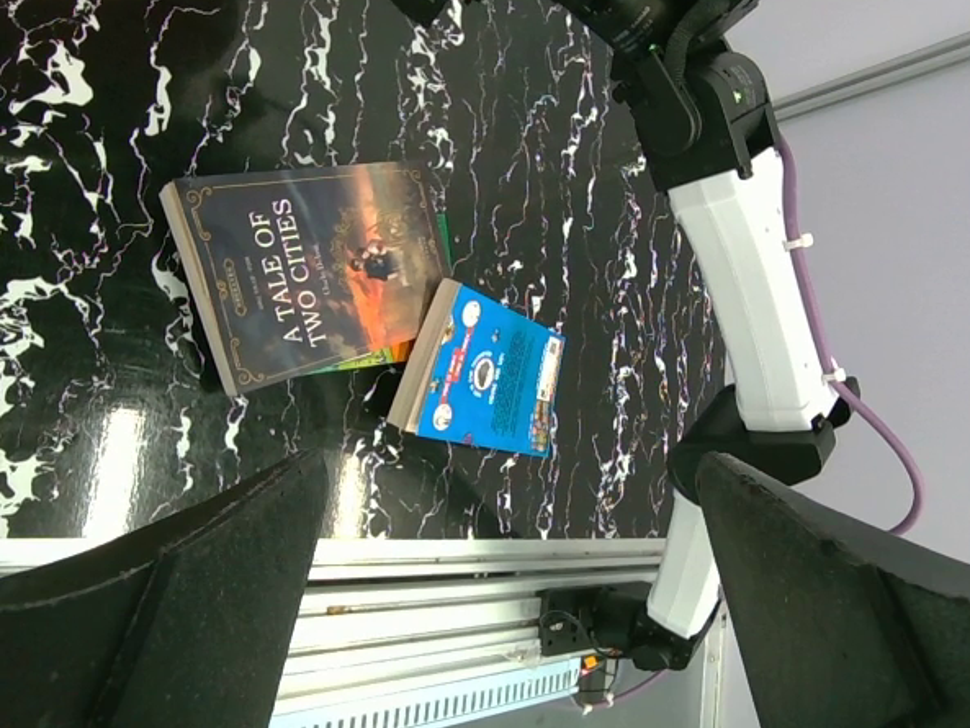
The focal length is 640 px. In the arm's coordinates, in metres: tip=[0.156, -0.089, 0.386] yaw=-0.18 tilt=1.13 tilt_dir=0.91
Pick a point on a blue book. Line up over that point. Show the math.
Blue book: at (481, 372)
Spot straight below the gripper: (118, 425)
Offset right in the image: about 0.273 m
Offset up in the image: about 0.050 m
Image right, in the arm's axes = (cos(yaw), sin(yaw)) = (cos(-0.18), sin(-0.18)) = (0.984, -0.179)
Image up, in the arm's axes = (-sin(yaw), cos(yaw)) = (0.179, 0.984)
Move = offset right * image right + offset up * image up = 0.273 * (0.984, -0.179) + 0.050 * (0.179, 0.984) = (0.278, 0.000) m
Goal = tip + move = (0.156, -0.089) + (0.278, 0.000) = (0.434, -0.089) m
Distance to move = sqrt(0.278^2 + 0.000^2) = 0.278 m
Lined up to begin with (within 0.02 m)? 0.278 >= 0.02, so no
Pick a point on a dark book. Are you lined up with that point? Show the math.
Dark book: at (318, 265)
Spot straight below the gripper: (118, 425)
Offset right in the image: about 0.116 m
Offset up in the image: about 0.121 m
Image right, in the arm's axes = (cos(yaw), sin(yaw)) = (cos(-0.18), sin(-0.18)) = (0.984, -0.179)
Image up, in the arm's axes = (-sin(yaw), cos(yaw)) = (0.179, 0.984)
Move = offset right * image right + offset up * image up = 0.116 * (0.984, -0.179) + 0.121 * (0.179, 0.984) = (0.136, 0.098) m
Goal = tip + move = (0.156, -0.089) + (0.136, 0.098) = (0.292, 0.009) m
Distance to move = sqrt(0.136^2 + 0.098^2) = 0.168 m
Lined up (within 0.02 m)? 0.168 >= 0.02, so no
